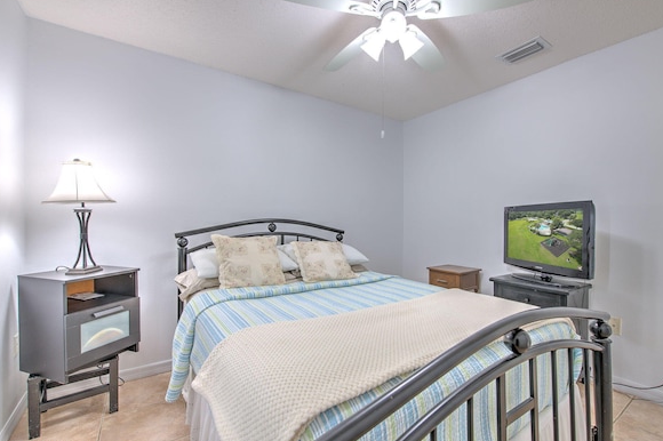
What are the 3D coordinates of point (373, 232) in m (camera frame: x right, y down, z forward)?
(0.51, 0.15, 3.82)

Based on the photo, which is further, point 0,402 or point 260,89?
point 260,89

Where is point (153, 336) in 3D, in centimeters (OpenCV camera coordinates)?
(-140, 92, 253)

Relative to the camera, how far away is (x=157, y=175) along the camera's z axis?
255cm

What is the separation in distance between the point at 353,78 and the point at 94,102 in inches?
79.8

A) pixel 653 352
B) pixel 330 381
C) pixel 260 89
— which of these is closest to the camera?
pixel 330 381

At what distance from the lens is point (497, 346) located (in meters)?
1.23

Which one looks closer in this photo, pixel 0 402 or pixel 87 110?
pixel 0 402

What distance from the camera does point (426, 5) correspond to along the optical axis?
156 cm

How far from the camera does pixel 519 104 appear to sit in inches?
114

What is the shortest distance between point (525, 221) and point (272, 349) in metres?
2.30

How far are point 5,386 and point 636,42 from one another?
4.50 metres

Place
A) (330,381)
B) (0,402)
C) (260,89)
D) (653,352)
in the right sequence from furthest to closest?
(260,89) → (653,352) → (0,402) → (330,381)

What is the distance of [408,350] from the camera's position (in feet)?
3.73

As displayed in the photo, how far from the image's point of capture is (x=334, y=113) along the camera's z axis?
350 cm

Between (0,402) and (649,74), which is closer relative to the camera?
(0,402)

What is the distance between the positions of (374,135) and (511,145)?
4.95 ft

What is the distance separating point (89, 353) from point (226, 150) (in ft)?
5.84

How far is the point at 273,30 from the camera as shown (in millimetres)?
2173

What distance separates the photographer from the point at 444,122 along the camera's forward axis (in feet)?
11.8

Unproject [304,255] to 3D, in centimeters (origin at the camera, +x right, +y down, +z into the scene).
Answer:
(-21, 28, 252)

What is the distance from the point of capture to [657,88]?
2116mm

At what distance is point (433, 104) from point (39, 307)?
369 centimetres
